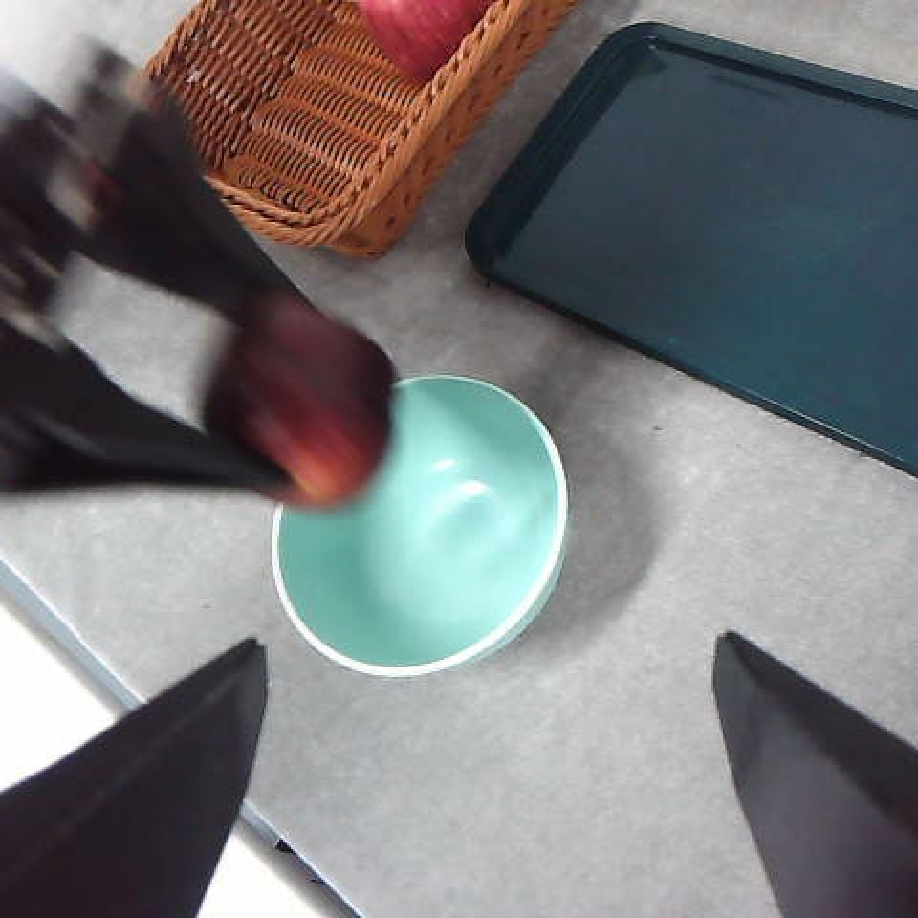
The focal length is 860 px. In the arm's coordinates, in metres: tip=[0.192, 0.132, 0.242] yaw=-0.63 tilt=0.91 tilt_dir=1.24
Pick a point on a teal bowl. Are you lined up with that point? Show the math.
Teal bowl: pixel (412, 582)
Where the gripper would land if lowered straight down: (701, 813)
Offset right in the image ≈ -0.114 m
Offset up in the image ≈ 0.095 m
Image right, in the arm's axes = (cos(yaw), sin(yaw)) = (cos(-0.63), sin(-0.63)) = (0.808, -0.589)
Image up, in the arm's axes = (-sin(yaw), cos(yaw)) = (0.589, 0.808)
Move = offset right * image right + offset up * image up = -0.114 * (0.808, -0.589) + 0.095 * (0.589, 0.808) = (-0.036, 0.144) m
Target = tip + move = (0.192, 0.132) + (-0.036, 0.144) = (0.156, 0.276) m
Length of the move = sqrt((-0.036)^2 + 0.144^2) = 0.148 m
Lined up (within 0.02 m)? 0.148 >= 0.02, so no
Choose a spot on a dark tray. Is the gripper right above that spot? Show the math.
Dark tray: pixel (850, 249)
Where the gripper would land if lowered straight down: (701, 813)
Offset right in the image ≈ 0.087 m
Offset up in the image ≈ 0.220 m
Image right, in the arm's axes = (cos(yaw), sin(yaw)) = (cos(-0.63), sin(-0.63)) = (0.808, -0.589)
Image up, in the arm's axes = (-sin(yaw), cos(yaw)) = (0.589, 0.808)
Move = offset right * image right + offset up * image up = 0.087 * (0.808, -0.589) + 0.220 * (0.589, 0.808) = (0.200, 0.127) m
Target = tip + move = (0.192, 0.132) + (0.200, 0.127) = (0.392, 0.259) m
Length of the move = sqrt(0.200^2 + 0.127^2) = 0.237 m
Lined up (within 0.02 m)? 0.237 >= 0.02, so no
